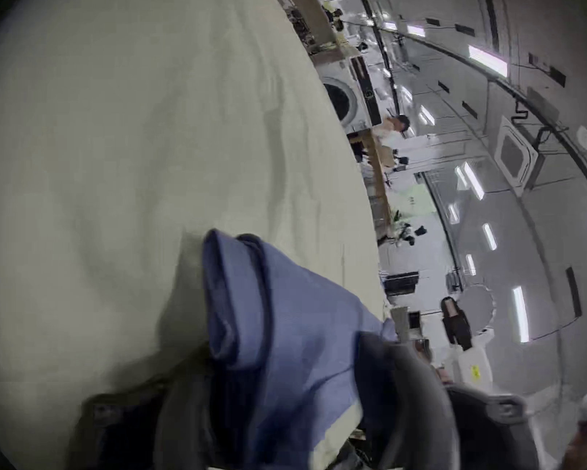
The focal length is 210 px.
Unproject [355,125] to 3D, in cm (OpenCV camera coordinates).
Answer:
(47.1, -85.0, 140.6)

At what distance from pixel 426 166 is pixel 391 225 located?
5409mm

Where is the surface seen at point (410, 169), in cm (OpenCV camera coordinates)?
(406.4, -234.9, 627.1)

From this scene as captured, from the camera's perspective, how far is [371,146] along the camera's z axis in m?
1.564

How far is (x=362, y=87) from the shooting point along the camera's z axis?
3.679 feet

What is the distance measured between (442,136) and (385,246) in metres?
4.622

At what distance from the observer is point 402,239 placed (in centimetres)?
398.6

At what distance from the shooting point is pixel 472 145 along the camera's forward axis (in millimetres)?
4927

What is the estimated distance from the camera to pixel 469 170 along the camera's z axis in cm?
406.5

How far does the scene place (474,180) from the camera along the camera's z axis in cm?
391.8

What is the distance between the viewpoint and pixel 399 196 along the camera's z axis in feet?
17.097

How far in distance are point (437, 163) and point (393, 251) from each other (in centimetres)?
397.5

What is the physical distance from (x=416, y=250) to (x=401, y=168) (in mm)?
3145

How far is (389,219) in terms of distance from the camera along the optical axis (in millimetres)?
2410

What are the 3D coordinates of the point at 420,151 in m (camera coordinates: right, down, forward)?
(4.230, -2.852, 5.748)

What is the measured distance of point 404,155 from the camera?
19.680 feet
